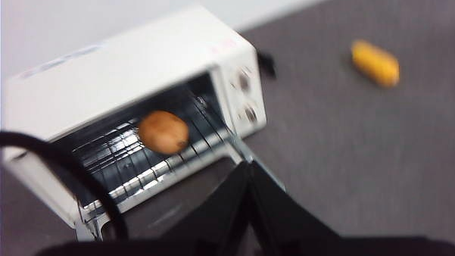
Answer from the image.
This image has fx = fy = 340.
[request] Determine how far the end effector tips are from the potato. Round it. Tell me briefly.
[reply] 42cm from the fingertips.
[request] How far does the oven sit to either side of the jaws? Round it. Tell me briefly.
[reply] About 14cm to the left, I think.
